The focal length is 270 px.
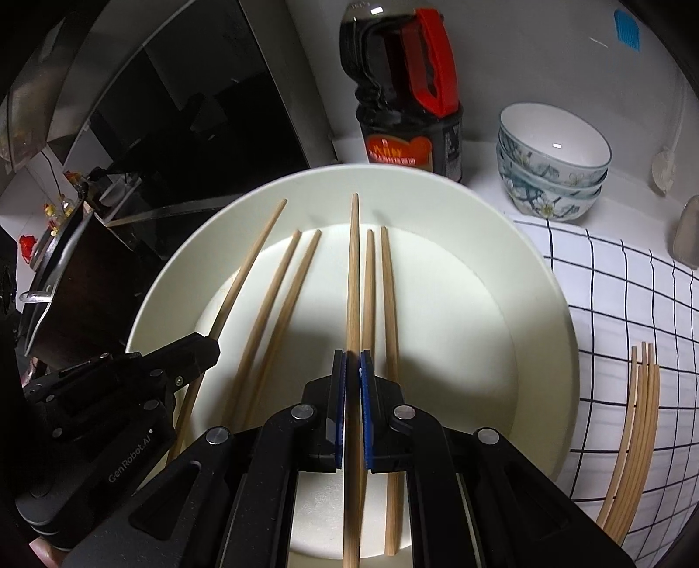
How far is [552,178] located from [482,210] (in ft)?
0.31

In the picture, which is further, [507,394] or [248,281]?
[248,281]

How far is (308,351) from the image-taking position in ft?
0.60

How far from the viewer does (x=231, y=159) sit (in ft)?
0.97

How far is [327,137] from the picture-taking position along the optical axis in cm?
30.7

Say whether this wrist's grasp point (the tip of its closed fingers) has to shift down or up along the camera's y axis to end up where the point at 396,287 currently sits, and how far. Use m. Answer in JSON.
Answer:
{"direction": "up", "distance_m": 0.044}

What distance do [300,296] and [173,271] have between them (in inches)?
4.53

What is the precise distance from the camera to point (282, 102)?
21.1 cm

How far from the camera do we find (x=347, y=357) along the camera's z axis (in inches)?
4.81

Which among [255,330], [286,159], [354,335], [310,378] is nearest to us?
[354,335]

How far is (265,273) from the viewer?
0.751 ft

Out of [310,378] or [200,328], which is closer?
[310,378]

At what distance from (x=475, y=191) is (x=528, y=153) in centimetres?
10.4

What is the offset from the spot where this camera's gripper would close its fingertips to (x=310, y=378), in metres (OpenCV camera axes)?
(-0.028, 0.017, 0.042)

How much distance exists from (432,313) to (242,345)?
5.67 inches

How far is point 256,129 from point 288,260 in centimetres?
16.7

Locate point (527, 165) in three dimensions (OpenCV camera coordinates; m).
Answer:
(0.146, -0.110, 0.167)

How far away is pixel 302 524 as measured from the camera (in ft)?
0.40

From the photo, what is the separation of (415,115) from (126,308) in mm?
330

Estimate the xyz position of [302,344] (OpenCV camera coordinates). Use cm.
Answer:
(-3.4, 3.2, 18.6)

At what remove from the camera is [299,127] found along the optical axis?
0.25 m

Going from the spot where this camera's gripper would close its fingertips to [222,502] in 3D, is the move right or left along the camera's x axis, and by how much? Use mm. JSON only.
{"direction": "left", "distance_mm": 33}

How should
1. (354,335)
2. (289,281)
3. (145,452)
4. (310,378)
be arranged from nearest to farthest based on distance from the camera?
1. (145,452)
2. (354,335)
3. (310,378)
4. (289,281)

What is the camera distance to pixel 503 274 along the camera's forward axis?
151mm

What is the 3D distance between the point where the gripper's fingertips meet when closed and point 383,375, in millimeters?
38

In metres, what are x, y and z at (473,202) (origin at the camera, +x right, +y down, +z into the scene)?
(0.076, -0.060, 0.148)
